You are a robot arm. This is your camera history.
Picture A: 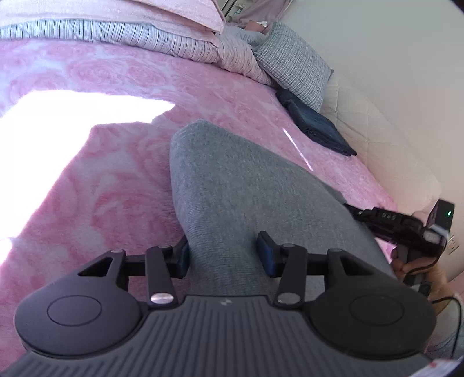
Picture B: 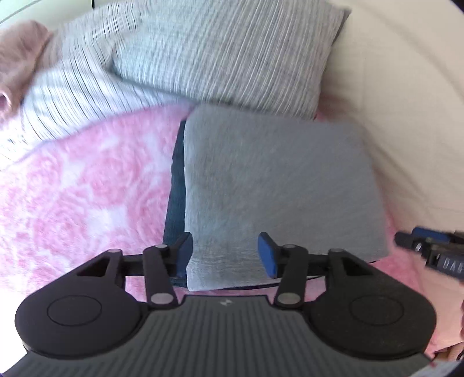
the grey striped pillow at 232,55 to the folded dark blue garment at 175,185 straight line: 22.4 centimeters
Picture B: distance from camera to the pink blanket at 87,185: 31.3 centimeters
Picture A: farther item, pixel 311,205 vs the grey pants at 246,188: pixel 311,205
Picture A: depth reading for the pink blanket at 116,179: 19.3 centimeters
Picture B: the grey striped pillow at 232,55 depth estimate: 30.4 centimeters
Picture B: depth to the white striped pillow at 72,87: 29.9 centimeters
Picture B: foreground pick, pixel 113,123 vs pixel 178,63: pixel 178,63
